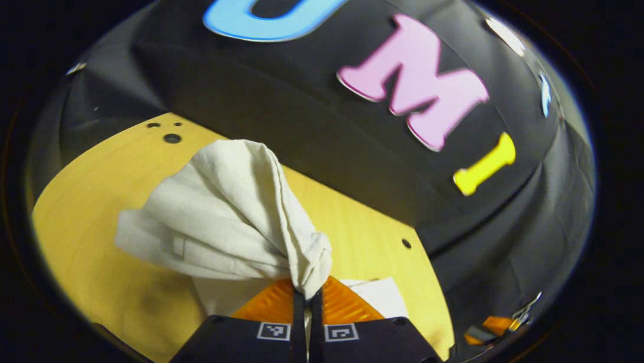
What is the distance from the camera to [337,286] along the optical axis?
4.18 inches

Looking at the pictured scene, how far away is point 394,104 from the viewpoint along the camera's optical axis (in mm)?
351

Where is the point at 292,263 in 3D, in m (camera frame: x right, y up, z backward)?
(-0.017, -0.057, -0.106)

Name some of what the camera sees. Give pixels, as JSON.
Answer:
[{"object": "wooden table", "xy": [80, 210]}]

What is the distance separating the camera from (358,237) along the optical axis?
49.6cm

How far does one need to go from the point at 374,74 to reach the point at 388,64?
0.039m

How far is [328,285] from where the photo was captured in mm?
107

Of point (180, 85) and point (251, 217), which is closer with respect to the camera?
point (251, 217)

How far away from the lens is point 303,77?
323mm

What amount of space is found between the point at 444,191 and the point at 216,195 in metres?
0.645

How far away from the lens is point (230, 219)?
0.110 metres

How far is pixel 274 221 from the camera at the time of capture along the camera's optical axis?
4.67 inches

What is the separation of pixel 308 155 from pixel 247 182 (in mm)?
357

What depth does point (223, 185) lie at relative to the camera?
11.1 centimetres

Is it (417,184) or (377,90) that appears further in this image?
(417,184)

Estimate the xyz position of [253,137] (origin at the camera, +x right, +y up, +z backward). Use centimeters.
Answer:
(-16.5, 12.3, -42.8)

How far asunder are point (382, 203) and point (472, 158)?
34.2cm

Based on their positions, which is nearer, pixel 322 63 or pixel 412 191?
pixel 322 63
